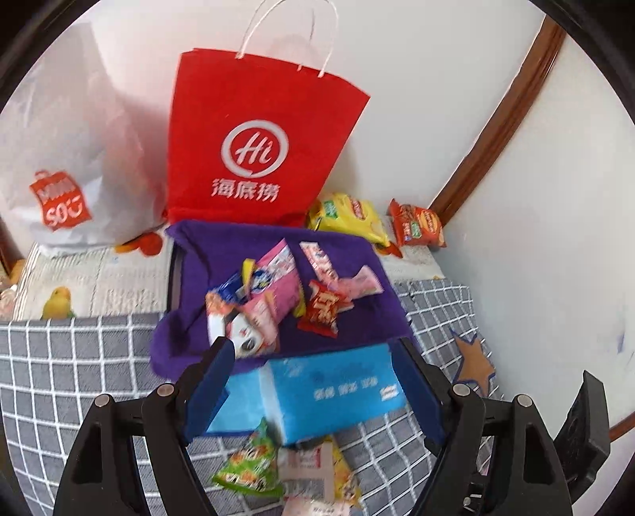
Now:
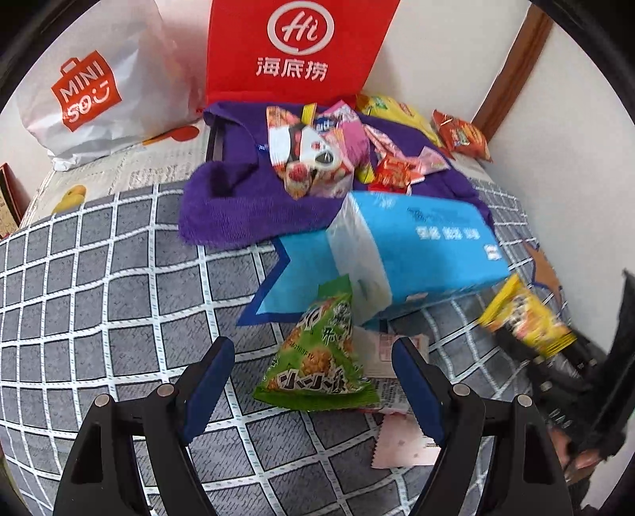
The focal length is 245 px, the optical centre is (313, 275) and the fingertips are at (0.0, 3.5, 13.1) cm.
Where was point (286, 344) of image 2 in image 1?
[234, 461]
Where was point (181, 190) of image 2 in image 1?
[149, 326]
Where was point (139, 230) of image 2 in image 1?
[121, 359]
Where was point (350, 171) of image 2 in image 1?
[270, 344]
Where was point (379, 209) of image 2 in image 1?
[286, 380]
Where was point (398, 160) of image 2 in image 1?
[329, 295]
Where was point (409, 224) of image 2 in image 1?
[308, 389]
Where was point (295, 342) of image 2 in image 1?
[239, 462]
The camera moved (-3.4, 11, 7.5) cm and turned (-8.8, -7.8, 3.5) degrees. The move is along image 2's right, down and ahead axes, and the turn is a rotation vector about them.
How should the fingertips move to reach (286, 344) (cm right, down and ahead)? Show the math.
Match in image 1: (234, 461)
Lens distortion: too large to triangulate
Estimated depth ≈ 13.0 cm
Right of the camera = (x - centre x) × depth / focal length = (286 - 313) × 13.0 / 245 = -1.4 cm
Down from the camera = (y - centre y) × depth / focal length = (344 - 275) × 13.0 / 245 = 3.7 cm
Offset = (right, down, depth) - fingertips = (-1.4, 3.7, 13.0) - (0.0, 3.5, 13.1) = (-1.4, 0.2, -0.1) cm
If I closed now, would that point be between the fingertips? yes
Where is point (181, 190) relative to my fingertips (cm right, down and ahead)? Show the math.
Match in image 1: (149, 326)
Lens distortion: too large to triangulate
Estimated depth ≈ 19.4 cm
Right of the camera ≈ -12.2 cm
Down from the camera ≈ -7.9 cm
Offset = (right, down, depth) - fingertips = (-12.2, -7.9, 19.4) - (0.0, 3.5, 13.1) = (-12.2, -11.4, 6.3) cm
If I closed now, would that point be between the fingertips? no
